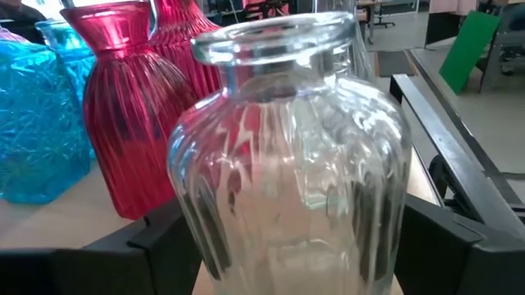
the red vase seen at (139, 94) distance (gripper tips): 84 mm
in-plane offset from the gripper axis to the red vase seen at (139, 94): left by 70 mm; up by 36 mm
